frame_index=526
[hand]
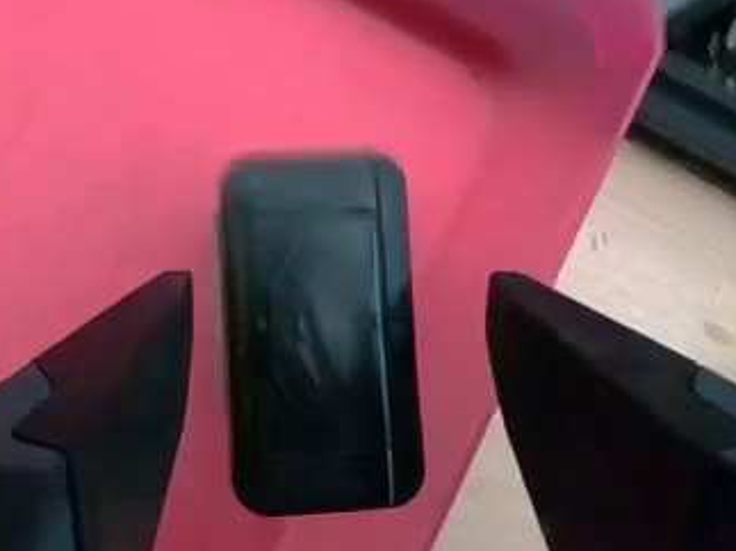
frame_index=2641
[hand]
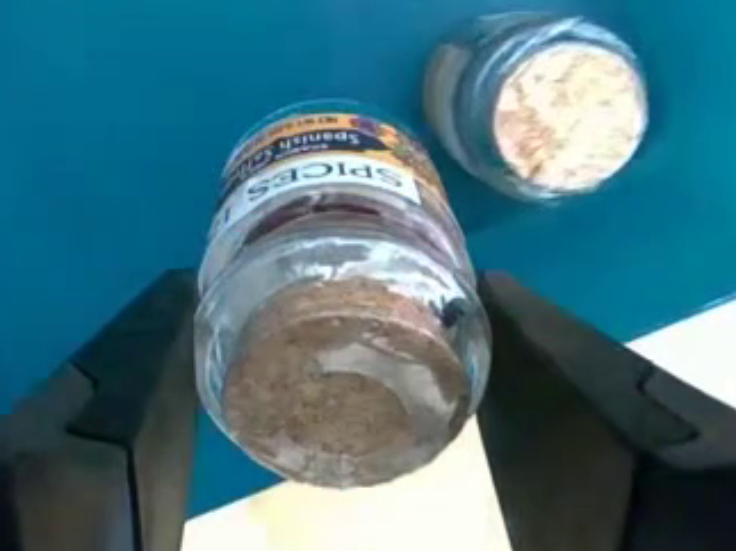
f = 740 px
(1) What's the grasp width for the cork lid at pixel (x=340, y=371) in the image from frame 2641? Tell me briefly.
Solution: Somewhere near 29 millimetres.
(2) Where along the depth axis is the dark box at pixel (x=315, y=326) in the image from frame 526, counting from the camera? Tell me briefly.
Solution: Roughly 115 millimetres.
